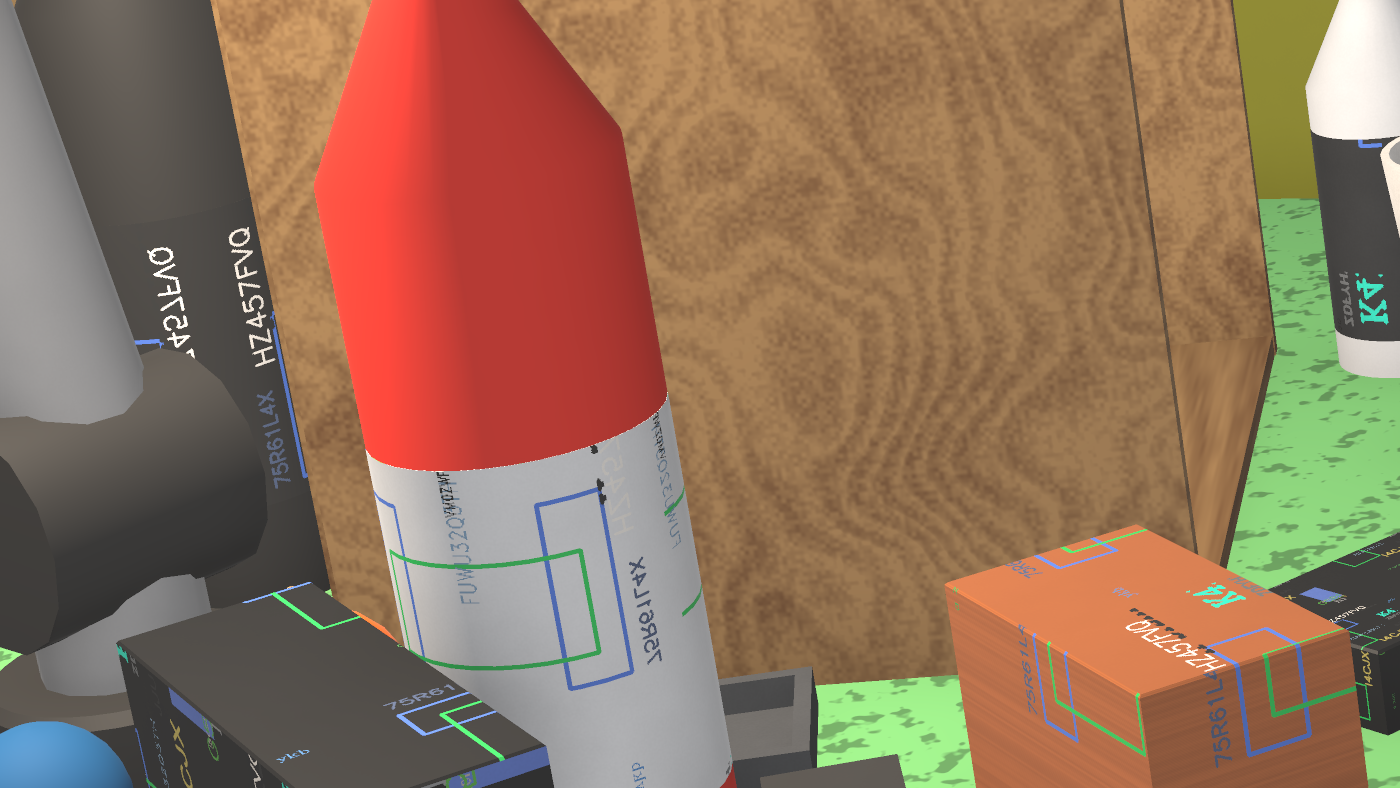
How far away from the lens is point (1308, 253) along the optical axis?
172.2cm

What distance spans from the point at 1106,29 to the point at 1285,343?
1.282 ft

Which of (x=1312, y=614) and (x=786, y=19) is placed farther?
(x=786, y=19)

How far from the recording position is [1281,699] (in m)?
1.11

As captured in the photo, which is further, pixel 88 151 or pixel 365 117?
pixel 88 151

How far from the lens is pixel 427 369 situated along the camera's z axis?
3.609ft

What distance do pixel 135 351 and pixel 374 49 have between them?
277 mm

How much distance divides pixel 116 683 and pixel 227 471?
80 millimetres

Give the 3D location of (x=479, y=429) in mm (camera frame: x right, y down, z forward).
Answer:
(-61, 10, 1102)

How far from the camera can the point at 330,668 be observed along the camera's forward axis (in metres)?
1.14

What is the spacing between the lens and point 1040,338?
1280 millimetres

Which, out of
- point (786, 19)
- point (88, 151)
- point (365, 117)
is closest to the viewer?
point (365, 117)

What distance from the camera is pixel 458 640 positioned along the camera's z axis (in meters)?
1.13

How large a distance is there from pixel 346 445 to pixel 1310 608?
0.33 m

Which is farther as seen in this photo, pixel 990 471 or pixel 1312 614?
pixel 990 471

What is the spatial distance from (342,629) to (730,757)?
0.12 metres

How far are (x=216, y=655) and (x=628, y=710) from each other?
0.420ft

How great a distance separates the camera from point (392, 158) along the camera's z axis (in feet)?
3.57

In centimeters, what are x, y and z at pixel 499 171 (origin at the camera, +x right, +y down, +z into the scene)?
(-5.4, -6.0, 108.4)

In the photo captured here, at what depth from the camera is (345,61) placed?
51.08 inches

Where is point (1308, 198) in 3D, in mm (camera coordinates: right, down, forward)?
(278, -89, 1825)

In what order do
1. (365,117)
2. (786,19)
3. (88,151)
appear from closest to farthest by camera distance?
(365,117) → (786,19) → (88,151)

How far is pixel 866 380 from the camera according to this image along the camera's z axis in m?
1.30
